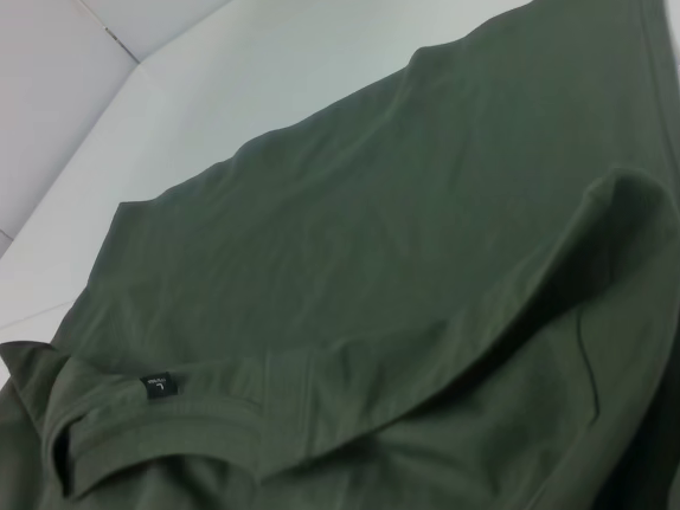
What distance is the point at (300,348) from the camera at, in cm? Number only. 39.7
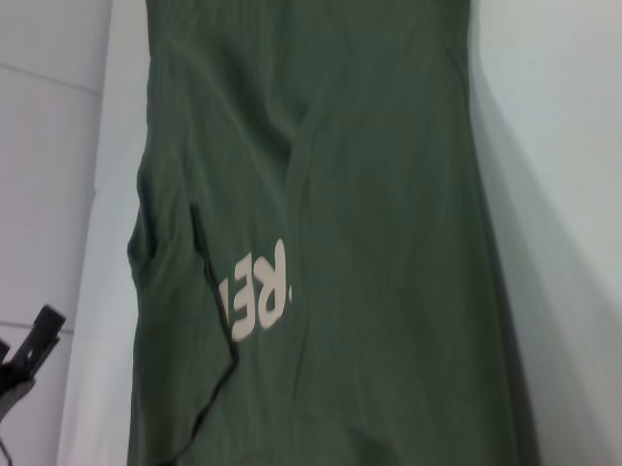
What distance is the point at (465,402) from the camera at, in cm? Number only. 23.5
